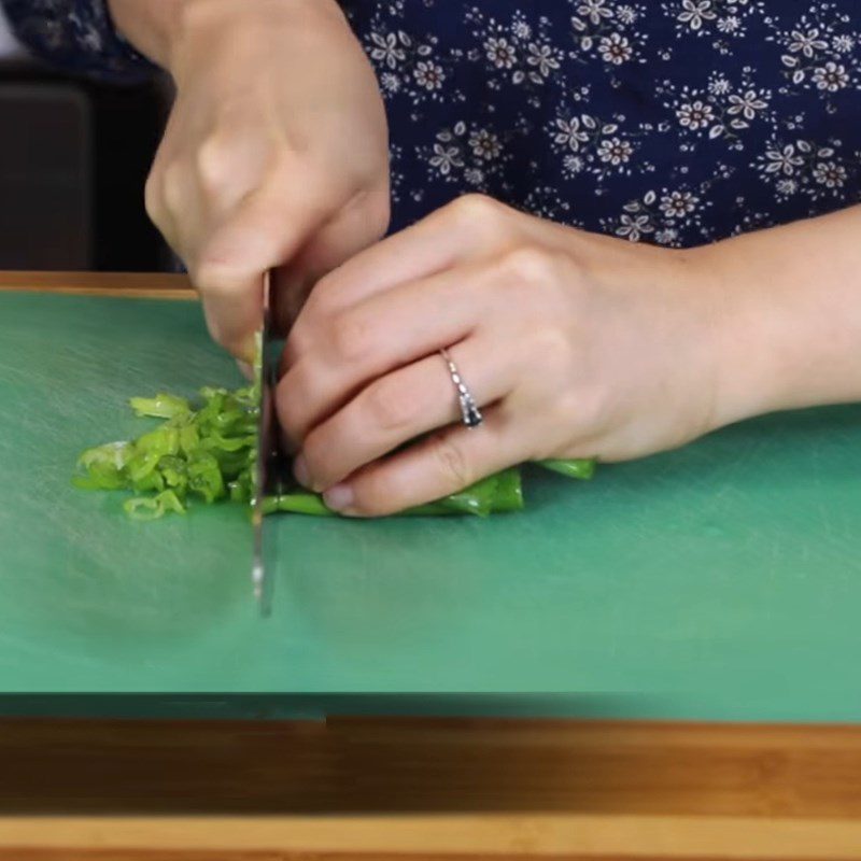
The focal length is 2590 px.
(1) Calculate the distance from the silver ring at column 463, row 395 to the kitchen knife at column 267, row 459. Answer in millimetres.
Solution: 55 millimetres
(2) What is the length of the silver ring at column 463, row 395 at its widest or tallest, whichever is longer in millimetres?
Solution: 22 millimetres
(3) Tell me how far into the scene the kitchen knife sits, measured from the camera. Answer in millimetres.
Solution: 677 millimetres
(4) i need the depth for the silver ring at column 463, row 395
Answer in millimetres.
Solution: 667 millimetres
